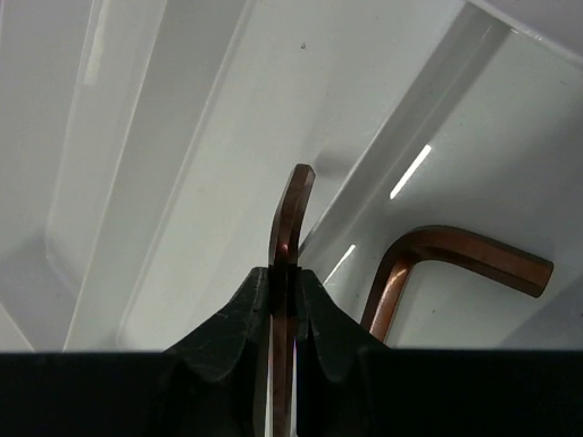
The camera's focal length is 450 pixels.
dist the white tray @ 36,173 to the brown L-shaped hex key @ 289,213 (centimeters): 20
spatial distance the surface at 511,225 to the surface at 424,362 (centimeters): 11
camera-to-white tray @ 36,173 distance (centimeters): 26
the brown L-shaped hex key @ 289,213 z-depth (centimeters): 14
